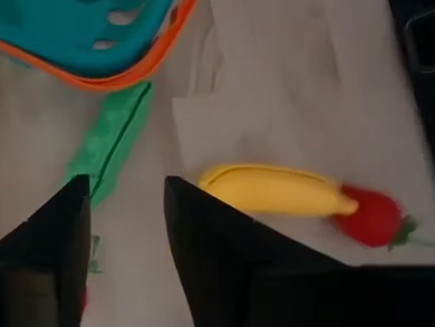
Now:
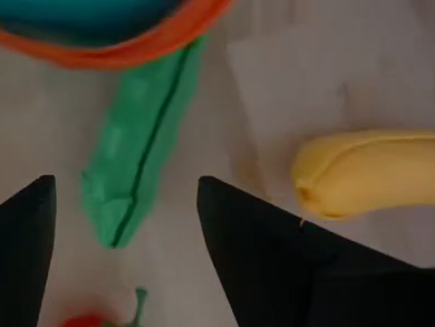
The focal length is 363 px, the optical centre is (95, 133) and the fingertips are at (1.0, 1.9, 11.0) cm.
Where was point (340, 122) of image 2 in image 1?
[239, 159]
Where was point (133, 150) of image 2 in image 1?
[103, 150]
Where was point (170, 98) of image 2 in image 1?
[129, 121]
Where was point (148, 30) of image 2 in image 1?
[119, 73]
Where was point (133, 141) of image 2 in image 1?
[107, 145]
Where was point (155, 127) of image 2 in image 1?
[119, 137]
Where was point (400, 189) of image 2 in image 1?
[264, 199]
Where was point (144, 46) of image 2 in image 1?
[116, 81]
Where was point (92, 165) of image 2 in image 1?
[75, 158]
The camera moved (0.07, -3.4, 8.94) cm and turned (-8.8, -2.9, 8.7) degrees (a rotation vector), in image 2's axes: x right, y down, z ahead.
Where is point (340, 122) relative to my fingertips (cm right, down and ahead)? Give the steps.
Same point in image 1: (239, 159)
Lens distortion: small
Corrected for the turn = (239, 159) rotated by (8.8, 2.9, -8.7) degrees = (260, 79)
Parallax in x = 260 - 340 = -80 px
Pixels from centre = 260 - 95 = 165 px
Depth = (focal length * move right - pixels from centre * move ahead) / parallax = (363 * 0.07 - 165 * 8.94) / (-80) = (25.41 - 1475.1) / (-80) = -1449.69 / (-80) = 18.1 cm
Right of the camera ≈ 12.4 cm
Down from the camera ≈ -0.5 cm
Offset = (right, down, depth) - fingertips = (12.4, -0.5, 18.1) - (1.0, 1.9, 11.0) = (11.4, -2.4, 7.1) cm
If I closed now, would that point be between the fingertips? no
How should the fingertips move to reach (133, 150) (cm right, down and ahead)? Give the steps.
Same point in image 1: (103, 150)
Lens distortion: small
Corrected for the turn = (103, 150) rotated by (8.8, 2.9, -8.7) degrees = (120, 91)
Parallax in y = 91 - 150 = -59 px
Pixels from centre = 91 - 133 = -42 px
Depth = (focal length * move down - pixels from centre * move ahead) / parallax = (363 * (-3.4) - (-42) * 8.94) / (-59) = (-1234.2 - (-375.48)) / (-59) = -858.72 / (-59) = 14.6 cm
Right of the camera = (x - centre x) * depth / focal length = (133 - 95) * 14.6 / 363 = 1.5 cm
Down from the camera = (y - centre y) * depth / focal length = (150 - 133) * 14.6 / 363 = 0.7 cm
Offset = (right, down, depth) - fingertips = (1.5, 0.7, 14.6) - (1.0, 1.9, 11.0) = (0.5, -1.2, 3.6) cm
If I closed now, would that point be between the fingertips? no
